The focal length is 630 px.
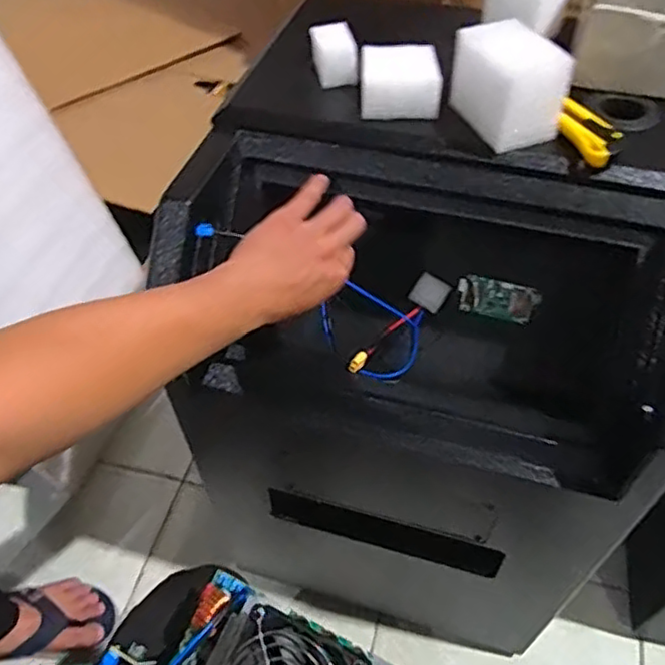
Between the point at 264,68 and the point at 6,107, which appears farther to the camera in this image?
the point at 6,107

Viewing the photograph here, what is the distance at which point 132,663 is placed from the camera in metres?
0.43

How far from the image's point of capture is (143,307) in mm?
425

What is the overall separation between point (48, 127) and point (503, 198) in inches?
29.75

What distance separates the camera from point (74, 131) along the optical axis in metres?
1.33

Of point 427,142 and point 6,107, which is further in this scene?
point 6,107

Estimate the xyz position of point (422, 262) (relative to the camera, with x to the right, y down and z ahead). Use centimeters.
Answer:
(9.9, -7.6, 69.1)

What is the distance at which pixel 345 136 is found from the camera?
1.906ft

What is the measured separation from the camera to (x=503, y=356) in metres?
0.68

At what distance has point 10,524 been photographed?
1.13 metres

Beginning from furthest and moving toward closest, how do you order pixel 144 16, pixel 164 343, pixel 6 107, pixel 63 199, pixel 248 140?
pixel 144 16 > pixel 63 199 > pixel 6 107 > pixel 248 140 > pixel 164 343

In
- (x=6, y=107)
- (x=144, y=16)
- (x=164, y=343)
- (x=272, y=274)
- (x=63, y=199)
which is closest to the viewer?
(x=164, y=343)

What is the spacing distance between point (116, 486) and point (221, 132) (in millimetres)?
798

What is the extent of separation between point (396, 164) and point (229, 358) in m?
0.25

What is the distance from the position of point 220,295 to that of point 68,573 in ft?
2.68

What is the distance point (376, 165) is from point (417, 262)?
0.15 m

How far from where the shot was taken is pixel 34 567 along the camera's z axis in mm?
1097

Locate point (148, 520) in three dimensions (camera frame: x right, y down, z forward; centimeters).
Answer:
(-32.8, 33.6, 113.6)

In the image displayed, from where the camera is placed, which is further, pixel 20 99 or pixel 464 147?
pixel 20 99

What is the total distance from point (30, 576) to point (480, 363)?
85.7cm

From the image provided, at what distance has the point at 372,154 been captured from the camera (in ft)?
1.89

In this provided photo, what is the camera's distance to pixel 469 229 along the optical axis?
67.8 centimetres

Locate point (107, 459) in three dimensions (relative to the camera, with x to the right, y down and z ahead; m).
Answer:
(-0.430, 0.242, 1.217)
